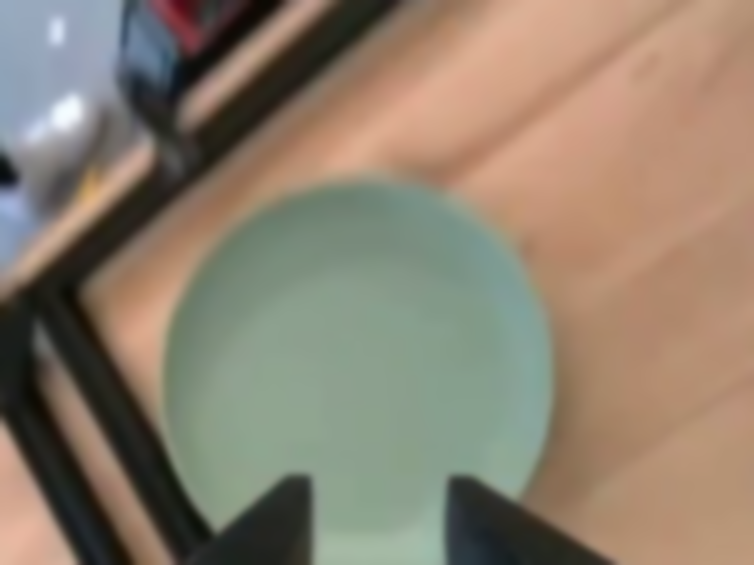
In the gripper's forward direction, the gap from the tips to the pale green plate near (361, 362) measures 25.2 cm.
